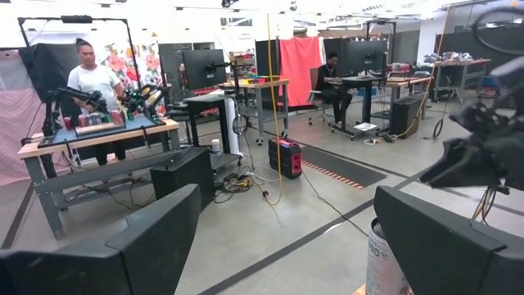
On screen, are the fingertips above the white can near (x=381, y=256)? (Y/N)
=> Y
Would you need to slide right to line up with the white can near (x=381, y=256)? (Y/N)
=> Y
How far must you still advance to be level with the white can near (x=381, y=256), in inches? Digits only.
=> 6.8
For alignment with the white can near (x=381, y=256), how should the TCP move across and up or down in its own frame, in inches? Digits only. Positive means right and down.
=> 5.4, 7.3
